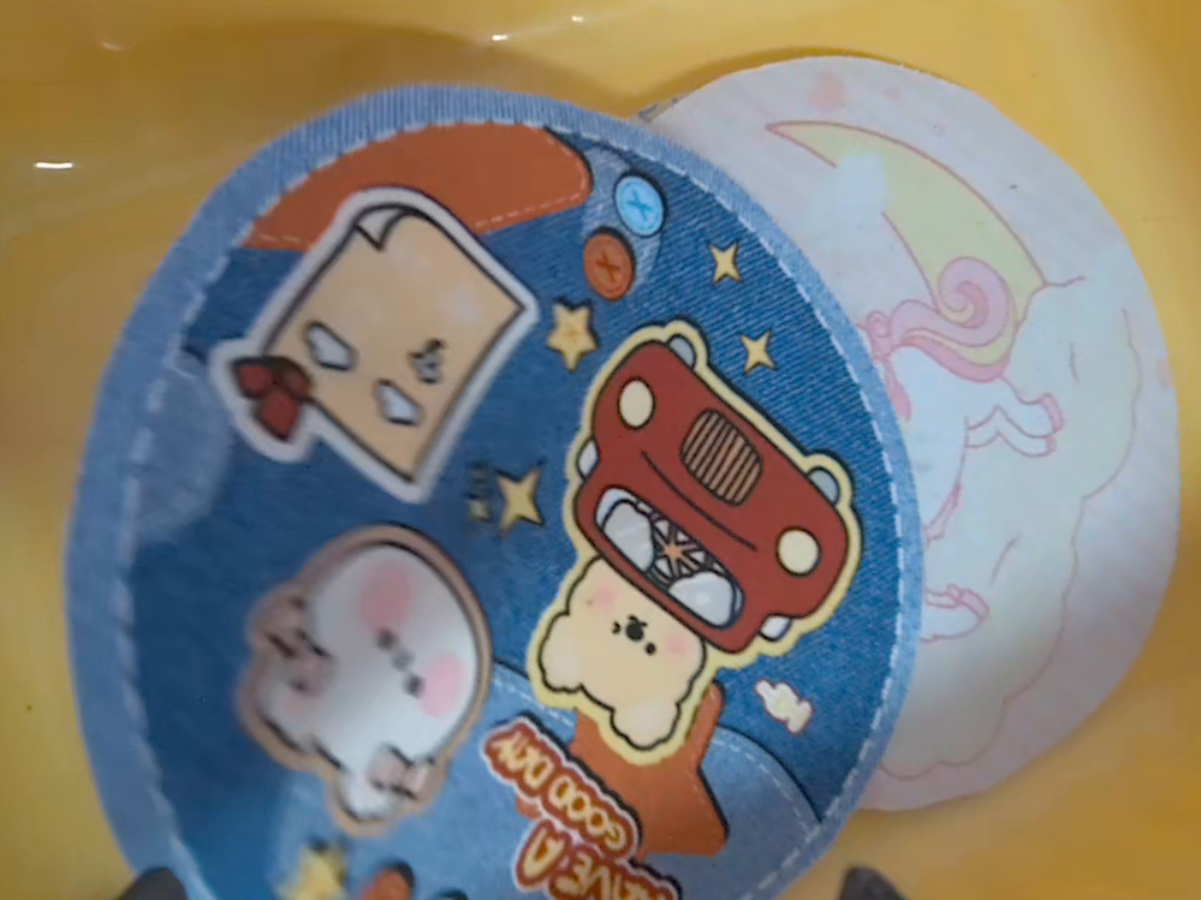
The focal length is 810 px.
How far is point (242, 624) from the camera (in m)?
0.14
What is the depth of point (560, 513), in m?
0.16
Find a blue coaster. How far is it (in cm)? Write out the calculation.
Pixel: (497, 571)
Edge pixels: (70, 626), (907, 466)
Apparent span = √((907 - 70)² + (626 - 466)²) = 852 px
Real span ≈ 17.1 cm
Depth = focal length × real span / apparent span = 810 × 17.1 / 852 = 16.3 cm
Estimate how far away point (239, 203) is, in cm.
14.2
